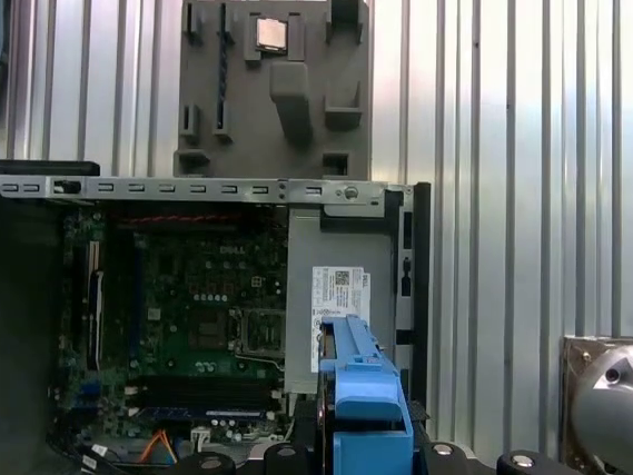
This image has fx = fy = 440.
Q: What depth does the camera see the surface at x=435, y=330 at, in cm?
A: 47.7
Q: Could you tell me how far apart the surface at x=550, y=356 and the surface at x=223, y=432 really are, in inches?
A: 14.2
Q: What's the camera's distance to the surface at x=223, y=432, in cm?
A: 44.7
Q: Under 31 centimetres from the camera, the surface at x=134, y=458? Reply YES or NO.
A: NO
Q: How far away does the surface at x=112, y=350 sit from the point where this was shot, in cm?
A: 41.3
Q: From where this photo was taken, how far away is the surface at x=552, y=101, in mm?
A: 490
